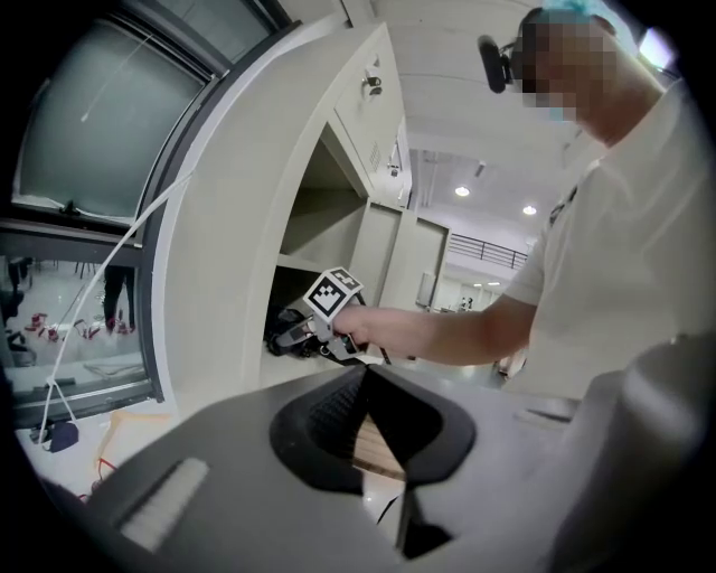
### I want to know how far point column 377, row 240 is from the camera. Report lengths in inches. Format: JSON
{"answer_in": 17.3}

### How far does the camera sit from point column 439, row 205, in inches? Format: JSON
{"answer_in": 231.7}

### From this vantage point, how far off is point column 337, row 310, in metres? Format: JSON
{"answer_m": 0.283}

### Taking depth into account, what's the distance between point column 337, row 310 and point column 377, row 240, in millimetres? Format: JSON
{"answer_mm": 243}

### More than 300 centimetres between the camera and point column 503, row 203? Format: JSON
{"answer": true}

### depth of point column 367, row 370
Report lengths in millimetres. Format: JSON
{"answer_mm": 101}

